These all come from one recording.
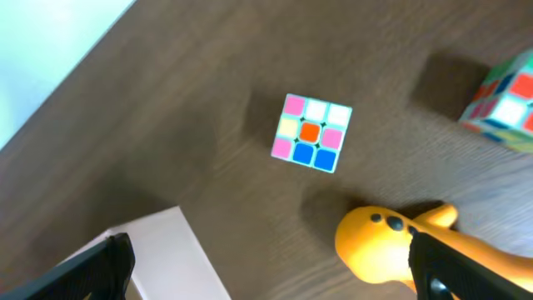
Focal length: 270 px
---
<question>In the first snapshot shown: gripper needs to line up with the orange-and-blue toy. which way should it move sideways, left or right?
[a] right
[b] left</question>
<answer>a</answer>
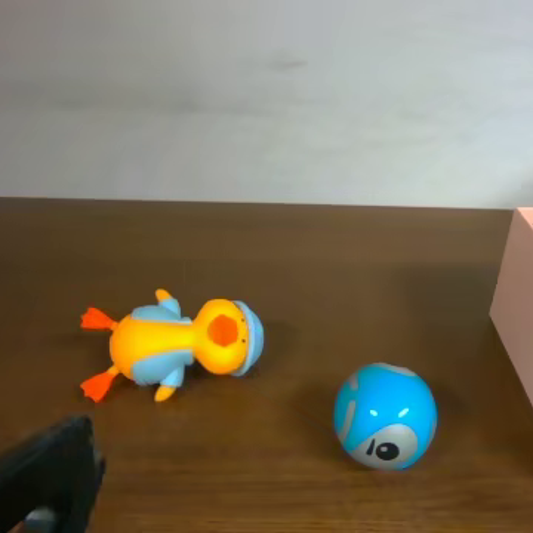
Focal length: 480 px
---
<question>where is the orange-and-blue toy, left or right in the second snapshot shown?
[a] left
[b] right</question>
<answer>a</answer>
